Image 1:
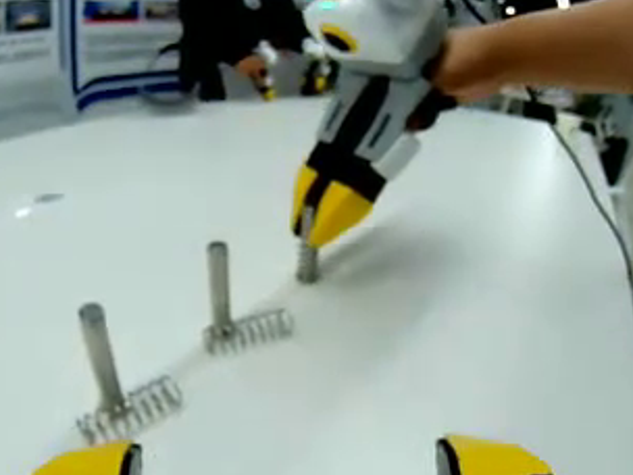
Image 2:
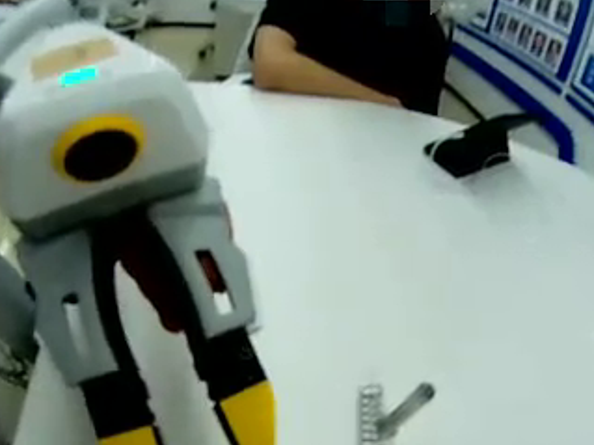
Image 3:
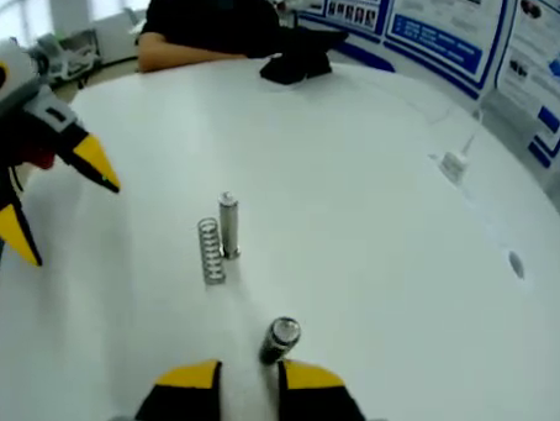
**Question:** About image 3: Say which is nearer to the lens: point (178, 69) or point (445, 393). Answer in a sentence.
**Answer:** When point (178, 69) and point (445, 393) are compared by distance to the camera, the closer is point (445, 393).

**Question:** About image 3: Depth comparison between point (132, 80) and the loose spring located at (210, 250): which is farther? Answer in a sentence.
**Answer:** Ranking point (132, 80) and the loose spring located at (210, 250) by depth, the farther comes out as point (132, 80).

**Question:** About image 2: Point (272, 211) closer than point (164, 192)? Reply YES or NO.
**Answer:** NO

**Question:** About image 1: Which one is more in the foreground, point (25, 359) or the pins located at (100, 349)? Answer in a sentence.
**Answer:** Between point (25, 359) and the pins located at (100, 349), the one that comes first in depth is the pins located at (100, 349).

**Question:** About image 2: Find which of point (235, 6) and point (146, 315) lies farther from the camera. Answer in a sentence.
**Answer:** Seen from the camera, of point (235, 6) and point (146, 315) the further one is point (235, 6).

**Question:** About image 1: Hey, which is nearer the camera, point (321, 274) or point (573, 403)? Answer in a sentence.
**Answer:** Comparing how far point (321, 274) and point (573, 403) are from the camera, the nearer is point (573, 403).

